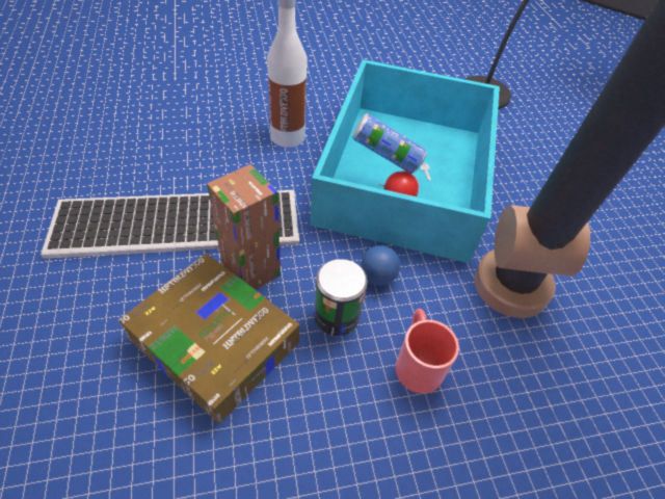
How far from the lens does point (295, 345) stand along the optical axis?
0.739m

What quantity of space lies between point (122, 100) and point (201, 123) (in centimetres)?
20.4

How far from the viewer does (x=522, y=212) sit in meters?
0.712

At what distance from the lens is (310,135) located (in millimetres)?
1069

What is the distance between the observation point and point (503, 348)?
30.06 inches

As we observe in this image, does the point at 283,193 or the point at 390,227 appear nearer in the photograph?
the point at 390,227

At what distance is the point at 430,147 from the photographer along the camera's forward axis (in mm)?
1067

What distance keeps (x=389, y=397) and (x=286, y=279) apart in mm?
261

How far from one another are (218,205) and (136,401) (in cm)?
29.8

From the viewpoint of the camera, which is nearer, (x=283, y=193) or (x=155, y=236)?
(x=155, y=236)

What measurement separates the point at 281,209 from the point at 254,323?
0.275 metres

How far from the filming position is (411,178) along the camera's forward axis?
895mm

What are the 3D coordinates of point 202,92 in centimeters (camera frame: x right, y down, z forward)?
(-31.1, -37.6, 114.7)

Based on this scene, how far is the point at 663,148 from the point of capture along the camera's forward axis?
3.690 ft

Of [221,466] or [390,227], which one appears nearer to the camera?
[221,466]

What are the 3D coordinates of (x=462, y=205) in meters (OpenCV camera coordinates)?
(0.260, -0.088, 0.957)

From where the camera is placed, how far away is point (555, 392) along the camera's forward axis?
2.371ft

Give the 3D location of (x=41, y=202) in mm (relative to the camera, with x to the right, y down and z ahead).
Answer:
(-543, -88, 895)

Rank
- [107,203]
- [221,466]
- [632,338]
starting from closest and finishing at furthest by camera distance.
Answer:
[221,466] < [632,338] < [107,203]

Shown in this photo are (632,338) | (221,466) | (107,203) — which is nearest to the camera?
(221,466)

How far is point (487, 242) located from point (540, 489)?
0.425 metres

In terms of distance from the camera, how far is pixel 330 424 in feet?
2.200

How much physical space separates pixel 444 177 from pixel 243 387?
1.979ft
